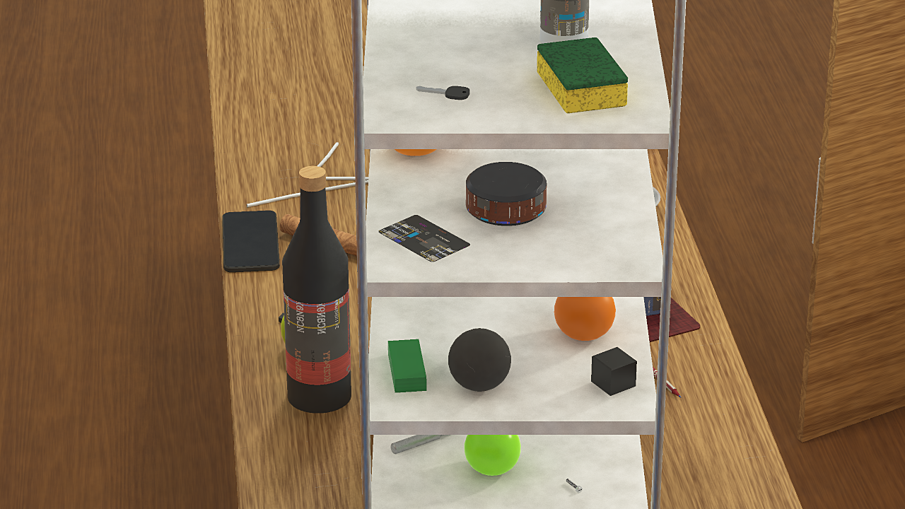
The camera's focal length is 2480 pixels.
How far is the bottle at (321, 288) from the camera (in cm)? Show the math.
Actual span ≈ 7.5 cm
Opposite edges: (283, 290), (348, 288)
Span in pixels = √((348 - 283)² + (290 - 288)²) = 65 px
Depth = focal length × actual span / span in pixels = 2480 × 7.5 / 65 = 286.2 cm
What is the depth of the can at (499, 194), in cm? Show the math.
Actual span ≈ 8.3 cm
Opposite edges: (466, 194), (546, 194)
Span in pixels = 546 - 466 = 80 px
Depth = focal length × actual span / span in pixels = 2480 × 8.3 / 80 = 257.3 cm
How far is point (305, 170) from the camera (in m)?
2.801
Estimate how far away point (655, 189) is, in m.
3.344
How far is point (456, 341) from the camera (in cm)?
260.1
